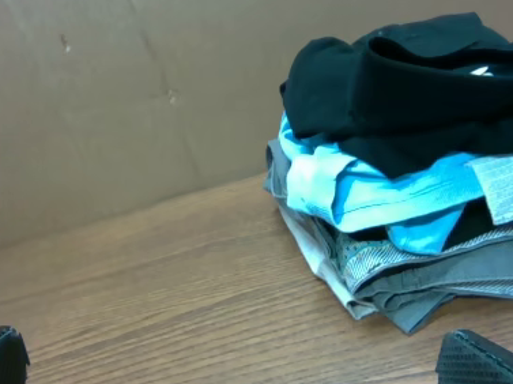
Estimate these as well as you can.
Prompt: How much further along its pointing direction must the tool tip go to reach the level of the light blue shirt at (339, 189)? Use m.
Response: 0.211 metres

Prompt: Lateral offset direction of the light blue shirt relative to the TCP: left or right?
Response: right

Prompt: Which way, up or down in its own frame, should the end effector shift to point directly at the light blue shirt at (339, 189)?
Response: down

